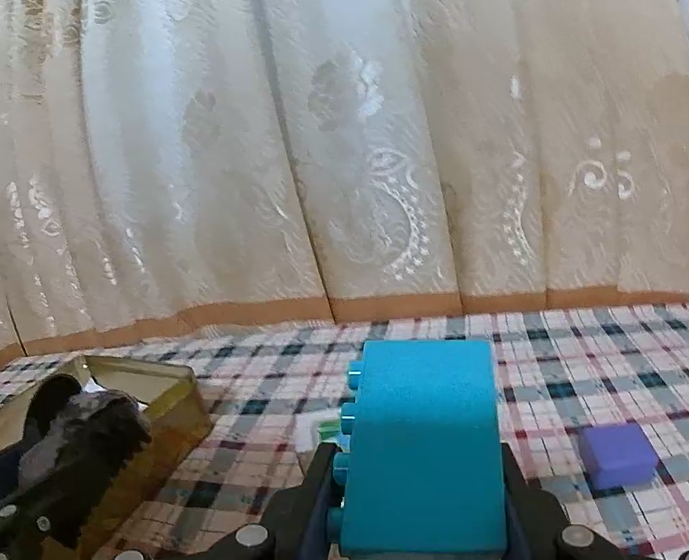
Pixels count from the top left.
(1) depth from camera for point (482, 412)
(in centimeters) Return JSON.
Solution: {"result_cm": 10.2}
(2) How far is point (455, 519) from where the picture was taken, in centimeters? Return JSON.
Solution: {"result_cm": 8.1}
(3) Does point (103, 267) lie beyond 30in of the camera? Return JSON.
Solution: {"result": false}
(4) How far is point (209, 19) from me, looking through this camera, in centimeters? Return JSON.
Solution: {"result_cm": 40.7}
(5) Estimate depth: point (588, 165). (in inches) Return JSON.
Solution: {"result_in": 14.9}
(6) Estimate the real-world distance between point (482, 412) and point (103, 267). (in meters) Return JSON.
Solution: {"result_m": 0.574}
